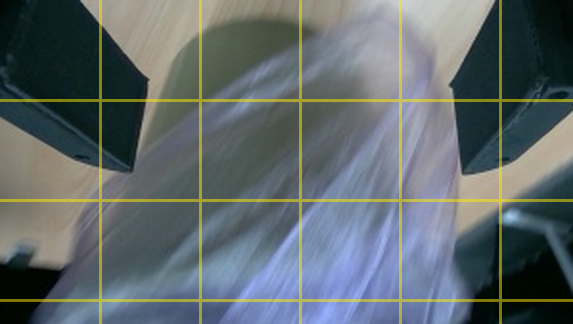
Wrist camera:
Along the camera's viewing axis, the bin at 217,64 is 10.4 in out.
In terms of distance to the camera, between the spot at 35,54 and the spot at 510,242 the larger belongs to the spot at 510,242.
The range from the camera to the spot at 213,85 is 9.8 in.
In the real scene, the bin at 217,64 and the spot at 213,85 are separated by 0.9 in, point to point.
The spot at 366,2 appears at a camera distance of 11.3 in.
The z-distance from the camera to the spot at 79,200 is 18.3 in.
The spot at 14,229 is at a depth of 19.8 in.
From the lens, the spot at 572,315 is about 70.3 in away.
